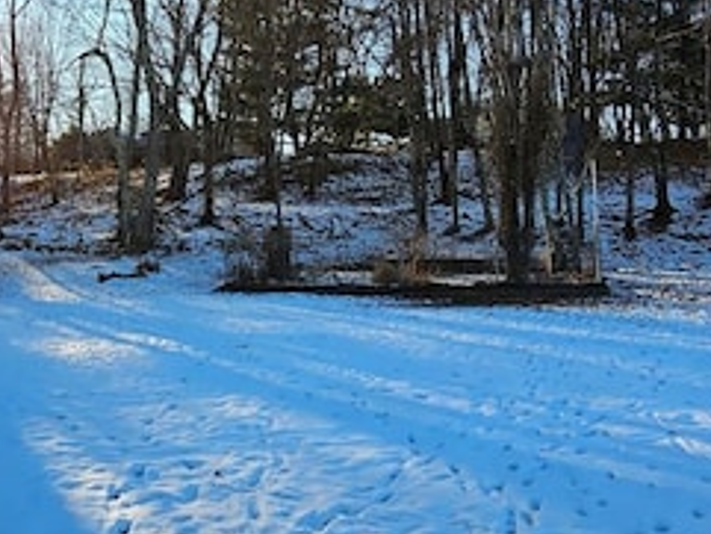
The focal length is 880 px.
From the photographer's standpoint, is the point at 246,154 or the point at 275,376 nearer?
the point at 275,376

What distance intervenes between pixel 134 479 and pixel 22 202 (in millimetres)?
25820

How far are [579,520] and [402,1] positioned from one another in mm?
19870

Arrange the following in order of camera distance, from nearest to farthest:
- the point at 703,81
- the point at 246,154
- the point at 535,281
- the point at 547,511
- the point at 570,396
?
the point at 547,511
the point at 570,396
the point at 535,281
the point at 703,81
the point at 246,154

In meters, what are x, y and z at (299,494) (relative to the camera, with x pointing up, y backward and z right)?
(-1.20, -4.71, -0.32)

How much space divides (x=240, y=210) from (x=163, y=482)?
776 inches

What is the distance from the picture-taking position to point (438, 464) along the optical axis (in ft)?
17.0

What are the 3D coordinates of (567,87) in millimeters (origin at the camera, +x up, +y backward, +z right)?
(3326, -16456, 3823)

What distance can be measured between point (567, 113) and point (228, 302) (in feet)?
22.2

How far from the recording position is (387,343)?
909cm

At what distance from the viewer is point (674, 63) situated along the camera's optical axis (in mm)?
25537

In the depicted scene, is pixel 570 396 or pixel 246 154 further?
pixel 246 154

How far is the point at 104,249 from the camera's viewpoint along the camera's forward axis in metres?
19.9

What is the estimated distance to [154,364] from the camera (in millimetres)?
8208

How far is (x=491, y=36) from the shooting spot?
15.0 metres

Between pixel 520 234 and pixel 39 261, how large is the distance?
1032 centimetres

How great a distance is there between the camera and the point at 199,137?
33.4 m

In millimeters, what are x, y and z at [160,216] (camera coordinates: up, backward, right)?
(1348, -22884, -5237)

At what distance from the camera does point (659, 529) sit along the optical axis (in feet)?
14.2

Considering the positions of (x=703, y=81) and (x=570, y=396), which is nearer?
(x=570, y=396)

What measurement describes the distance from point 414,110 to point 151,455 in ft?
59.9

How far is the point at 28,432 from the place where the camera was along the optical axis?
578 centimetres

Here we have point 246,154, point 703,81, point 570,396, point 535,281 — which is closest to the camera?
point 570,396
